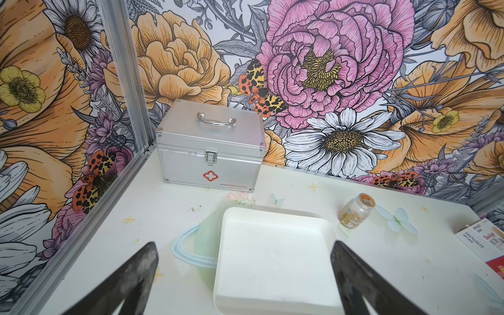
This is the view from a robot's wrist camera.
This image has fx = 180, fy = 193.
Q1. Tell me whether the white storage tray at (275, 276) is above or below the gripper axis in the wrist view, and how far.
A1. Down 294 millimeters

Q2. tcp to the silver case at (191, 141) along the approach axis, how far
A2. About 309 millimeters

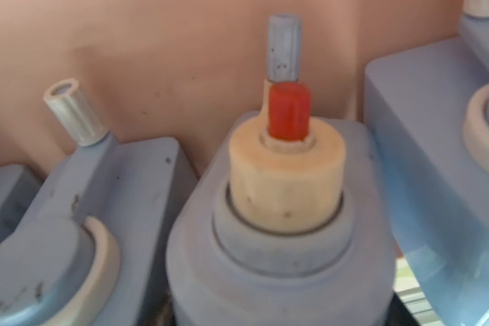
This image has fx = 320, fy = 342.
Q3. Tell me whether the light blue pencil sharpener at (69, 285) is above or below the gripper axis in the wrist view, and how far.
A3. Up 15 millimeters

